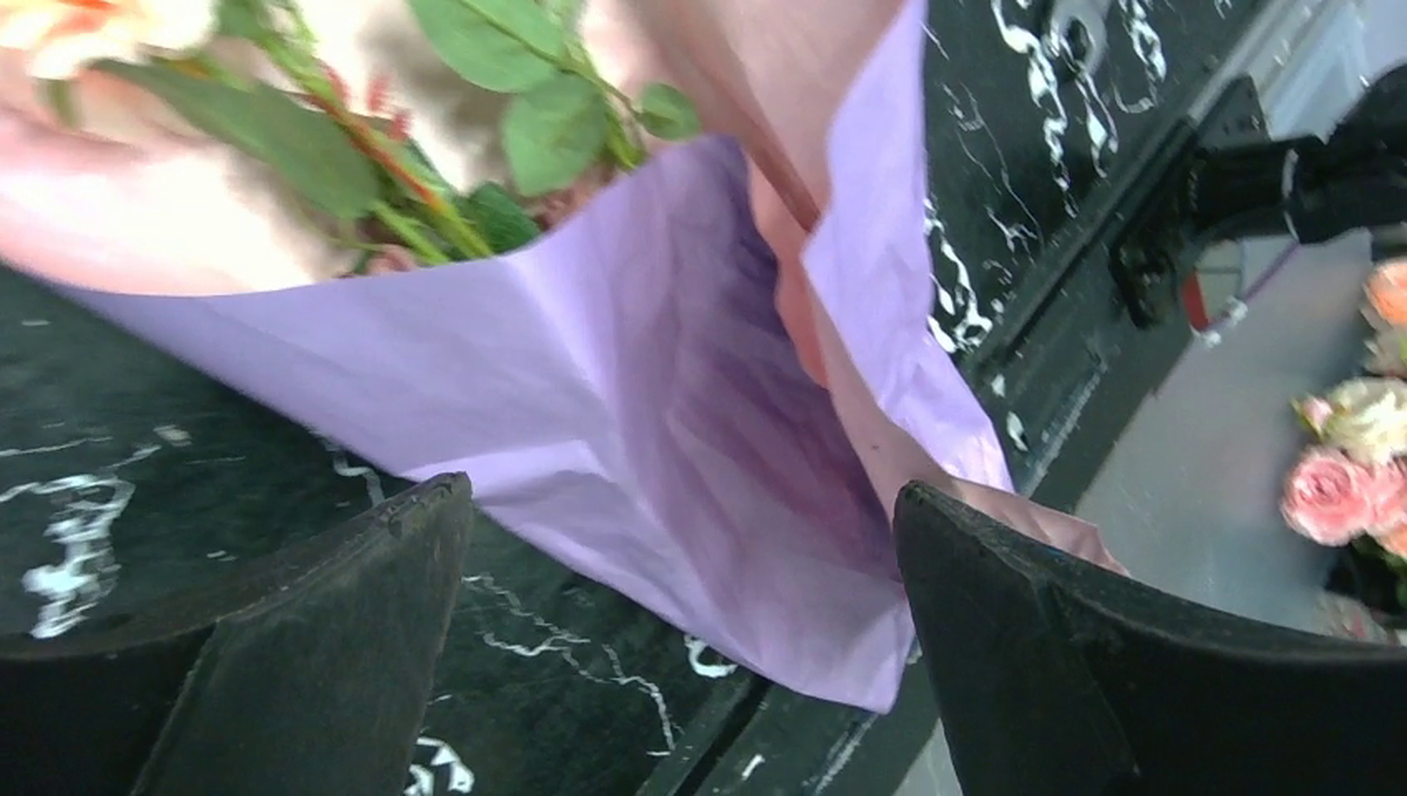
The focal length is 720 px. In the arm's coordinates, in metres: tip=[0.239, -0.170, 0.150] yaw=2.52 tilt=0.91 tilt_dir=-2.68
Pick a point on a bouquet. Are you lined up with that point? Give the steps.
Bouquet: at (631, 417)
Going straight down, the gripper lands at: (598, 459)
Offset right in the picture: about 0.011 m
Offset up in the picture: about 0.010 m
Picture right, in the arm's axes = (cos(yaw), sin(yaw)) = (cos(2.52), sin(2.52)) = (-0.813, 0.582)
Picture up, in the arm's axes = (-sin(yaw), cos(yaw)) = (-0.582, -0.813)
Move = offset right * picture right + offset up * picture up = 0.011 * (-0.813, 0.582) + 0.010 * (-0.582, -0.813) = (-0.015, -0.002) m
Target = tip + move = (0.239, -0.170) + (-0.015, -0.002) = (0.224, -0.172) m
Distance to move = sqrt((-0.015)^2 + (-0.002)^2) = 0.015 m
Lined up (within 0.02 m)? 0.015 < 0.02, so yes
